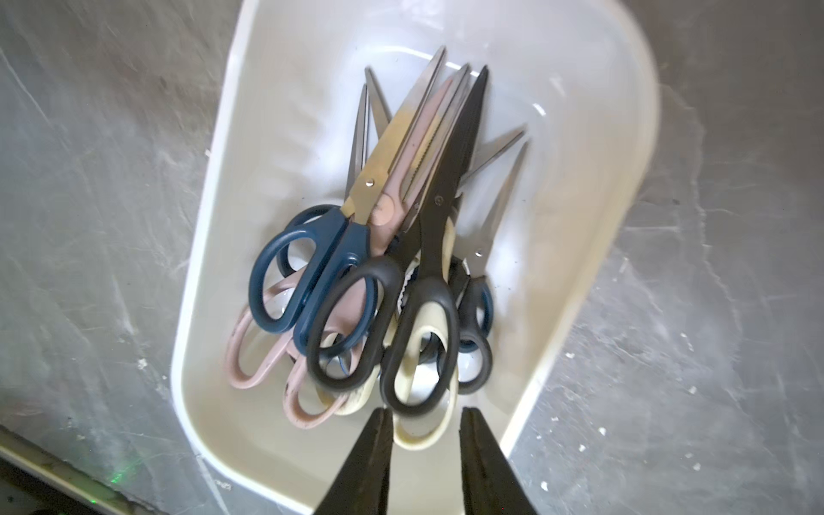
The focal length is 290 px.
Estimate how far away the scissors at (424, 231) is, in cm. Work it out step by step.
Real size ~ 15.6 cm
Edge pixels: (378, 363), (482, 69)
Size in pixels = sqrt((482 - 378)**2 + (363 - 69)**2) = 312 px
Distance from the camera = focal length * real size / size in pixels = 290 * 15.6 / 312 = 14.5 cm
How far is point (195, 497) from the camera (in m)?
0.238
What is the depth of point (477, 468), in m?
0.068
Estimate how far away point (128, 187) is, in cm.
19.9
